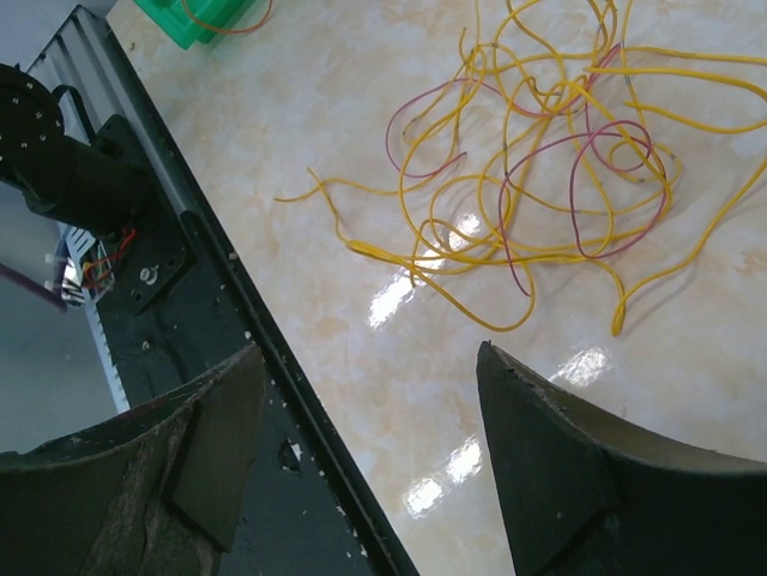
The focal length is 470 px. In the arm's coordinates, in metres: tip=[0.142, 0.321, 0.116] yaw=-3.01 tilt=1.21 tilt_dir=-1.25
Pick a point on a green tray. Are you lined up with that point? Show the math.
Green tray: at (213, 17)
Spot straight below the gripper: (466, 386)
Offset right in the image ≈ -0.181 m
Offset up in the image ≈ 0.295 m
Image right, in the arm's axes = (cos(yaw), sin(yaw)) = (cos(-3.01), sin(-3.01)) = (-0.991, -0.131)
Image up, in the arm's axes = (-sin(yaw), cos(yaw)) = (0.131, -0.991)
Move = offset right × image right + offset up × image up = -0.181 × (-0.991, -0.131) + 0.295 × (0.131, -0.991) = (0.218, -0.269) m
Goal = tip + move = (0.142, 0.321) + (0.218, -0.269) = (0.360, 0.052) m
Distance to move = √(0.218² + (-0.269)²) = 0.346 m
Lined up (within 0.02 m)? 0.346 ≥ 0.02, so no
